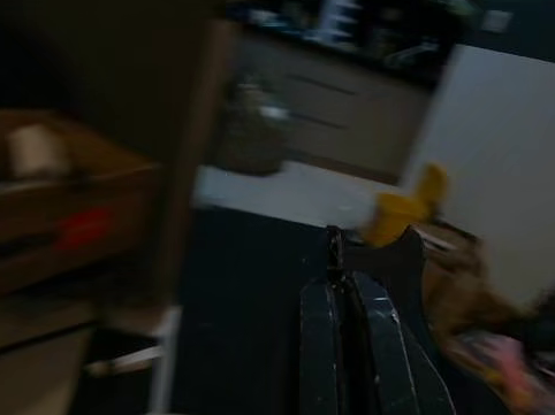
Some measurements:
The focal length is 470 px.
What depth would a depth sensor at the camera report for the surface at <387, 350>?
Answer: Approximately 7.3 centimetres.
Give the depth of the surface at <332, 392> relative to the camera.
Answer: I'd say 6.7 centimetres.
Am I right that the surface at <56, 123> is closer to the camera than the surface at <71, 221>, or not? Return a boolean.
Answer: false
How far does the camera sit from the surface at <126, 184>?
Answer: The surface at <126, 184> sits about 87.0 centimetres away.
